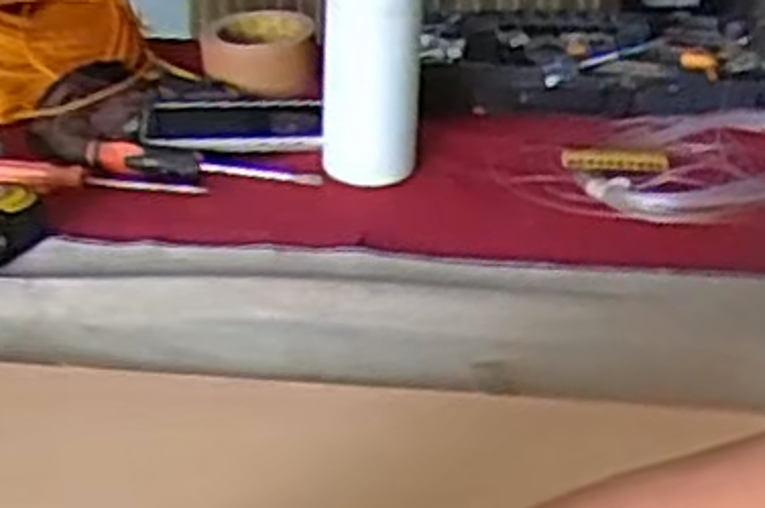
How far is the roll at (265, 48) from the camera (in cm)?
119.0
